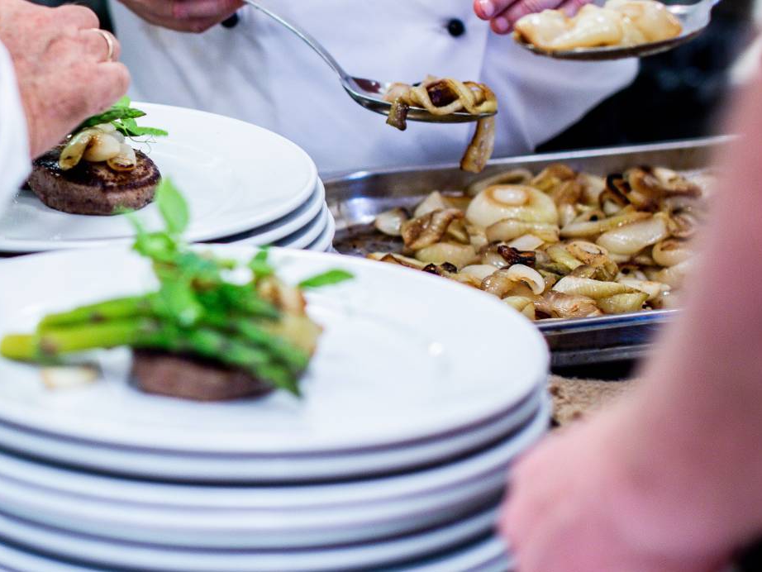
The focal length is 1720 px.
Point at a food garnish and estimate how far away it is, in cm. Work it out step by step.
Location: (192, 311)
Opposite edges: (0, 340), (347, 278)
Size in pixels = sqrt((347 - 0)^2 + (340 - 278)^2) = 352 px
Real size: about 14.9 cm
Depth = focal length * real size / size in pixels = 1720 * 14.9 / 352 = 72.8 cm
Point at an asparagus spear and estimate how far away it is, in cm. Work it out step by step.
Location: (97, 312)
Opposite edges: (35, 327), (149, 302)
Size in pixels = sqrt((149 - 35)^2 + (327 - 302)^2) = 117 px
Real size: about 5.0 cm
Depth = focal length * real size / size in pixels = 1720 * 5.0 / 117 = 73.5 cm
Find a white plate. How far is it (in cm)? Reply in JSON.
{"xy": [354, 365], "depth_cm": 74.3}
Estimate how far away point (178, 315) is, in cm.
70.0
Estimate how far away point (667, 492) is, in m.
0.581
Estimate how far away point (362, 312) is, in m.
0.797
